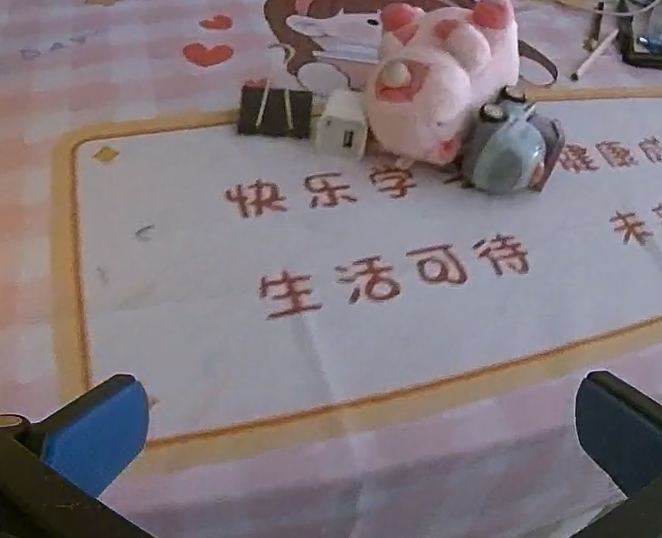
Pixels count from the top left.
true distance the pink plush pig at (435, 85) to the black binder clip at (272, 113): 10 centimeters.
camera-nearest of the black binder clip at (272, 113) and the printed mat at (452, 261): The printed mat.
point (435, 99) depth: 33 centimeters.
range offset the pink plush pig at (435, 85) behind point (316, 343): 5 centimeters.
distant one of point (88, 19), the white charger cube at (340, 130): Point (88, 19).
